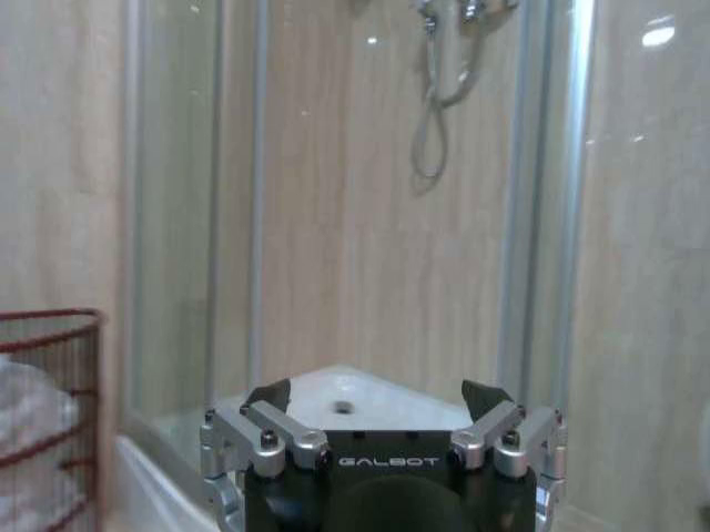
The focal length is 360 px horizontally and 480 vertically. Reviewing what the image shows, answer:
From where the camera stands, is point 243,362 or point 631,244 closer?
point 243,362

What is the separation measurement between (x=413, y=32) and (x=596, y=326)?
89.5 cm

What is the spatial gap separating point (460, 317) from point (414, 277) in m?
0.189

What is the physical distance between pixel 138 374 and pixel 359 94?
1.013 metres

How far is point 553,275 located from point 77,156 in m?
1.156

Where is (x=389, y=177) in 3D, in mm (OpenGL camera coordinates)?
(97, 256, -1288)

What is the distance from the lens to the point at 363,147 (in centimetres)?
135.9

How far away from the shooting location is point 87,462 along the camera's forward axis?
686mm

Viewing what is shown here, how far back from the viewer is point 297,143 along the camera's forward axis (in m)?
1.220

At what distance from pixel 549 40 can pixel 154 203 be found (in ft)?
2.854

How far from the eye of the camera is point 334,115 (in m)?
1.343

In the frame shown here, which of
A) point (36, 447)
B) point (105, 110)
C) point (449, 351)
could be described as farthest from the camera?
point (449, 351)

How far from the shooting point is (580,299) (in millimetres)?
944

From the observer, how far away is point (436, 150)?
3.892 ft

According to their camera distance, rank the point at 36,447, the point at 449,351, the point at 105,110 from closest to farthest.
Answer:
the point at 36,447
the point at 105,110
the point at 449,351

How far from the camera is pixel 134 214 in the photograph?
820 millimetres

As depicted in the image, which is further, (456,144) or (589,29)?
(456,144)

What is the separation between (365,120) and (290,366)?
0.730 meters

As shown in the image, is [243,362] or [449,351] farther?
[449,351]

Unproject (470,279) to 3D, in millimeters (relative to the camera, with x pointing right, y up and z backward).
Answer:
(331, -14, -1109)

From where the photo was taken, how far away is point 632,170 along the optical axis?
884 mm

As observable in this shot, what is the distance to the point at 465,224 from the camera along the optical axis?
112.4 centimetres

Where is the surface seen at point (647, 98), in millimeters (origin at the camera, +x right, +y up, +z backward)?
(682, 318, -868)
